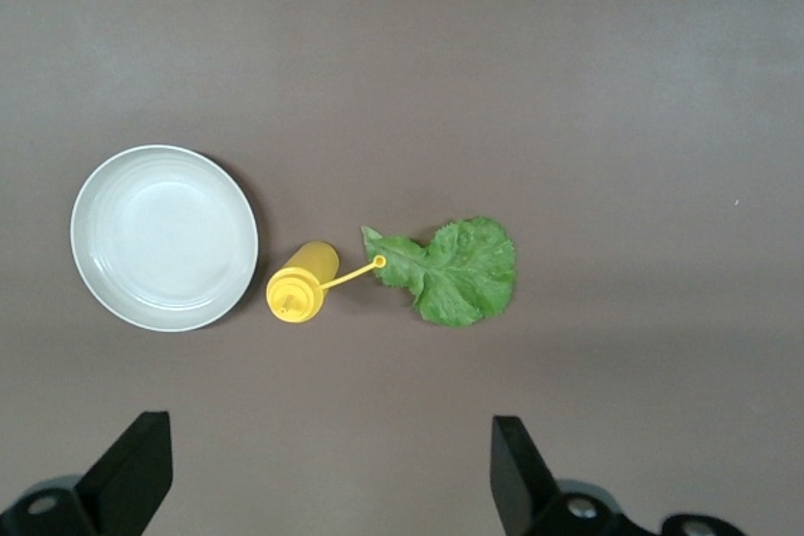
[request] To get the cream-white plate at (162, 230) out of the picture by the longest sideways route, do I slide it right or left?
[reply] right
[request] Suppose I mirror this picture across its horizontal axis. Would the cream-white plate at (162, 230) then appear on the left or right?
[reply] left
